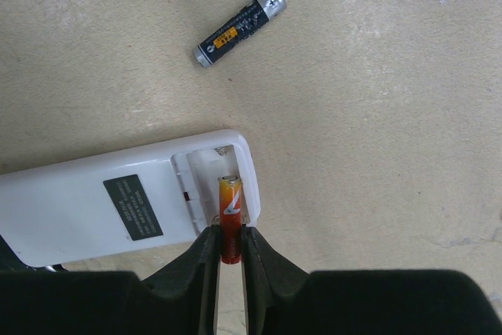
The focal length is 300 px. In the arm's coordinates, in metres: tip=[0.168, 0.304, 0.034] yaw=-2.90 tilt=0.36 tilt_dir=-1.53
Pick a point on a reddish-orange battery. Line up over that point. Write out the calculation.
Reddish-orange battery: at (230, 181)
Spot straight below the gripper: (228, 199)
Gap right in the picture ≈ 0.000 m
Gap up in the picture ≈ 0.025 m
Picture right, in the arm's axes = (cos(yaw), sin(yaw)) = (cos(-2.90), sin(-2.90)) = (-0.971, -0.239)
Picture up, in the arm's axes = (-sin(yaw), cos(yaw)) = (0.239, -0.971)
Move = gap right · picture right + gap up · picture up = 0.000 · (-0.971, -0.239) + 0.025 · (0.239, -0.971) = (0.006, -0.024) m
Goal = tip + move = (0.168, 0.304) + (0.006, -0.024) = (0.174, 0.280) m
Length of the move = √(0.006² + (-0.024)²) = 0.025 m
Already lined up (within 0.02 m)? 0.025 ≥ 0.02, so no
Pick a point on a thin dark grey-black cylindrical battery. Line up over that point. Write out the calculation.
Thin dark grey-black cylindrical battery: at (254, 15)
Spot straight below the gripper: (228, 199)
Gap right in the picture ≈ 0.011 m
Gap up in the picture ≈ 0.092 m
Picture right, in the arm's axes = (cos(yaw), sin(yaw)) = (cos(-2.90), sin(-2.90)) = (-0.971, -0.239)
Picture up, in the arm's axes = (-sin(yaw), cos(yaw)) = (0.239, -0.971)
Move = gap right · picture right + gap up · picture up = 0.011 · (-0.971, -0.239) + 0.092 · (0.239, -0.971) = (0.011, -0.092) m
Goal = tip + move = (0.168, 0.304) + (0.011, -0.092) = (0.179, 0.212) m
Length of the move = √(0.011² + (-0.092)²) = 0.093 m
Already lined up (within 0.02 m)? 0.093 ≥ 0.02, so no
